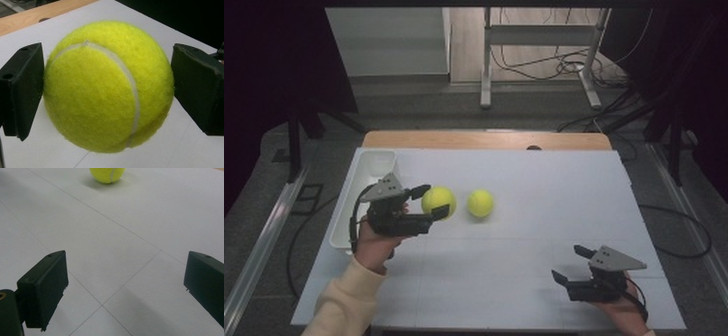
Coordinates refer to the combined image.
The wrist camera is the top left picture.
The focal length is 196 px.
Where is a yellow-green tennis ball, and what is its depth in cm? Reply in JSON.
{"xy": [107, 83], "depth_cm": 8.4}
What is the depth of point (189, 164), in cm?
27.1
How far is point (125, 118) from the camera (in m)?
0.087
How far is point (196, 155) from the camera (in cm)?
28.4
